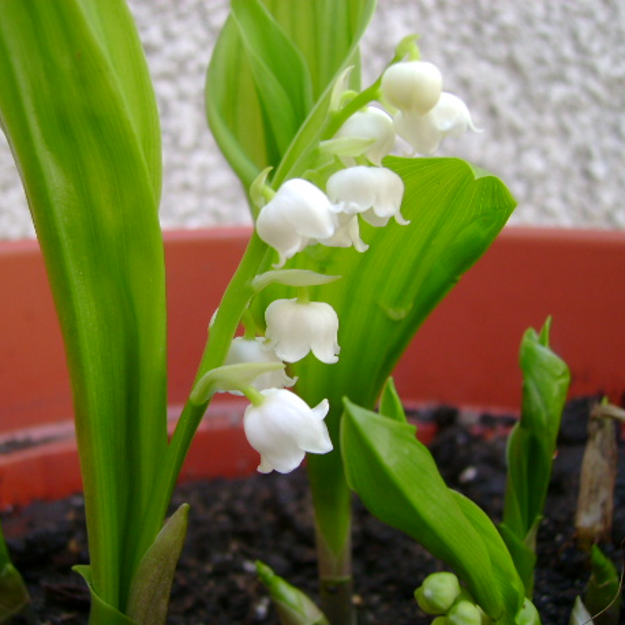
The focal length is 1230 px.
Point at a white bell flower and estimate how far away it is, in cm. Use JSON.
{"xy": [285, 430], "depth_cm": 11.5}
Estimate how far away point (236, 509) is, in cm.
18.6
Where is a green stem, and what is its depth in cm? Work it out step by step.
Position in the image: (214, 352)
Opposite edges: (163, 502), (258, 238)
Size in pixels = sqrt((258 - 163)^2 + (502 - 238)^2) = 281 px
Real size ≈ 2.8 cm
Distance = focal length * real size / size in pixels = 1230 * 2.8 / 281 = 12.3 cm
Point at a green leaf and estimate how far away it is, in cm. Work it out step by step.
Position in the image: (390, 296)
Opposite edges: (317, 520), (459, 160)
Size in pixels = sqrt((459 - 317)^2 + (520 - 160)^2) = 387 px
Real size ≈ 4.2 cm
Distance = focal length * real size / size in pixels = 1230 * 4.2 / 387 = 13.3 cm
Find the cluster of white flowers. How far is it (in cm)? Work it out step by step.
Position in the image: (333, 229)
Opposite edges: (259, 467), (415, 62)
Size in pixels = sqrt((415 - 259)^2 + (467 - 62)^2) = 434 px
Real size ≈ 4.1 cm
Distance = focal length * real size / size in pixels = 1230 * 4.1 / 434 = 11.6 cm
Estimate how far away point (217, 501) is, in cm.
18.9
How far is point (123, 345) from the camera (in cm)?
12.4
